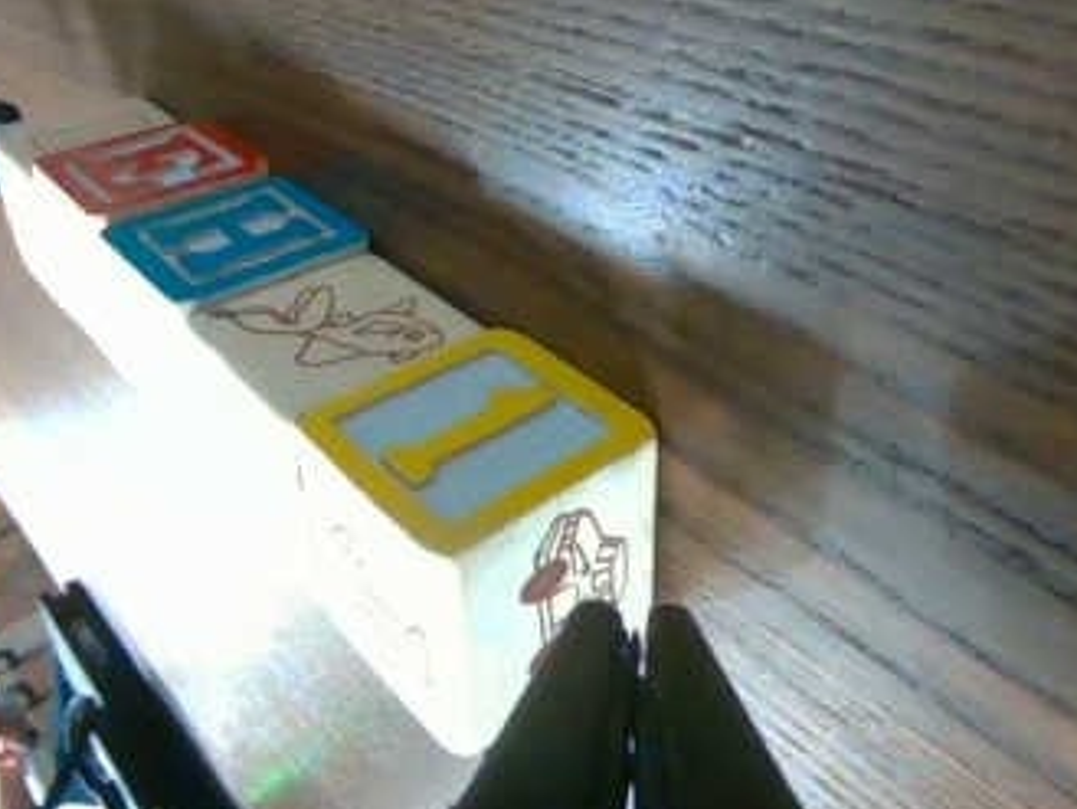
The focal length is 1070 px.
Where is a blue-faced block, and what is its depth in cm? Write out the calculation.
Location: (253, 234)
Edge pixels: (140, 267), (331, 210)
Size in pixels = sqrt((331 - 140)^2 + (267 - 210)^2) = 199 px
Real size ≈ 2.9 cm
Distance = focal length * real size / size in pixels = 1070 * 2.9 / 199 = 15.6 cm
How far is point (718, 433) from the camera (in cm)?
11.1
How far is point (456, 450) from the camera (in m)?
0.11
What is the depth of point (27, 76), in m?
0.28
